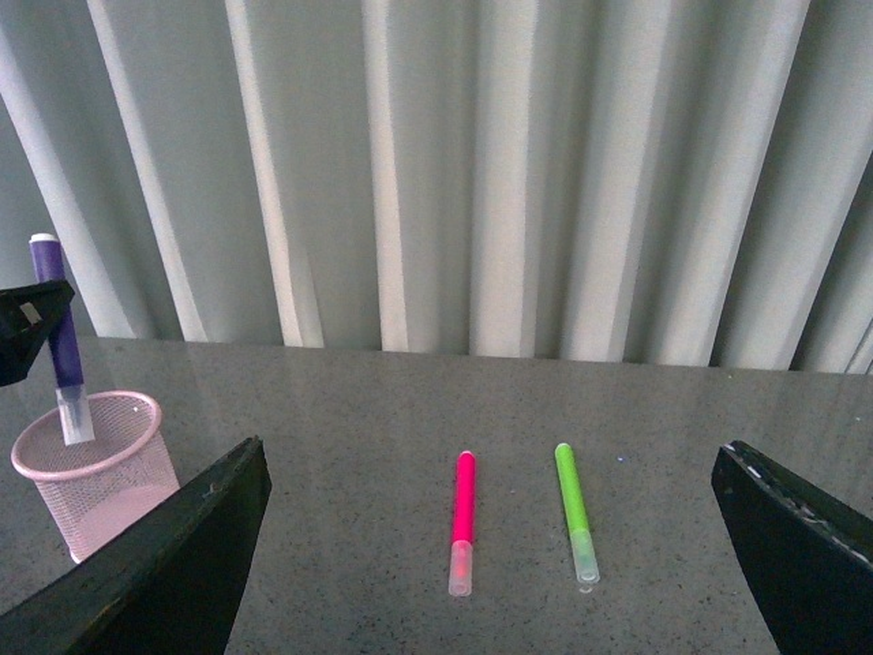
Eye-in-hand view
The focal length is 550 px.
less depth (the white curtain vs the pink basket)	pink basket
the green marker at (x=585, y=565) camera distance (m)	0.387
